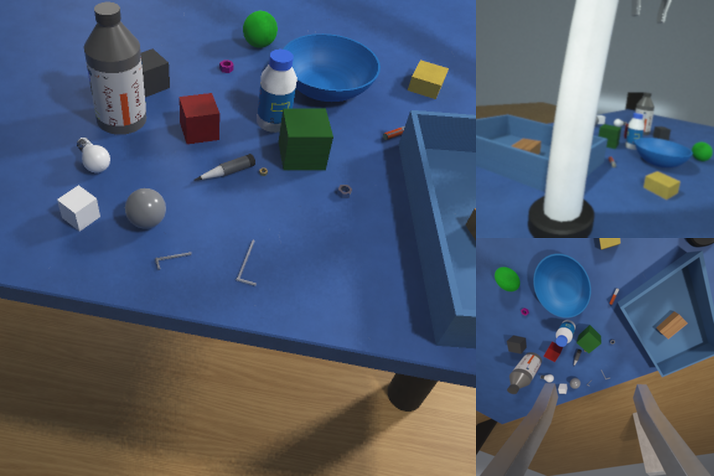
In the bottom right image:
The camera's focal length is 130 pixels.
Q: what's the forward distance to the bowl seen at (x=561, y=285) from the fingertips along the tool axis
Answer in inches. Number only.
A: 13.4
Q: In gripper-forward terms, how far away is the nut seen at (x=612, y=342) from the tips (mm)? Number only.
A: 338
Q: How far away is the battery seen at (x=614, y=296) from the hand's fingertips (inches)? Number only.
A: 13.2
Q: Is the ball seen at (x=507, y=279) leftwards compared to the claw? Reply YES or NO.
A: YES.
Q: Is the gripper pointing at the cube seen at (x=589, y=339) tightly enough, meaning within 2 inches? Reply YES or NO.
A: NO.
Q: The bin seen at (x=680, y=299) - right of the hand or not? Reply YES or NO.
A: YES.
